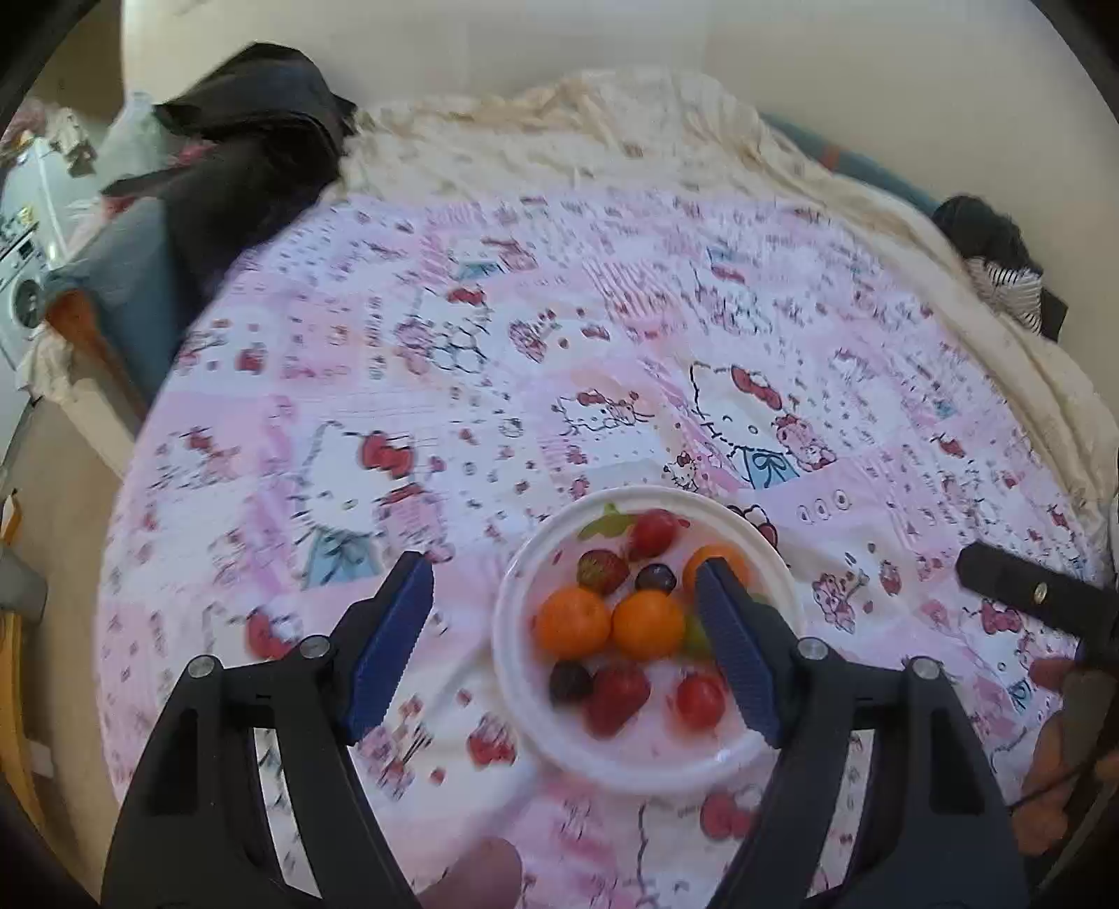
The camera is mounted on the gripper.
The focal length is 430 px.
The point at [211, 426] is 0.044 metres above the work surface.
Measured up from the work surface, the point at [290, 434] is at 0.021 metres.
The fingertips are 0.123 metres off the work surface.
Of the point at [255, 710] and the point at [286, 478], the point at [255, 710] is higher.
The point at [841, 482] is 0.000 metres above the work surface.
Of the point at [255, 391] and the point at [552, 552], the point at [255, 391] is higher.
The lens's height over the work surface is 0.247 metres.
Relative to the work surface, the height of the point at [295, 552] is 0.017 metres.
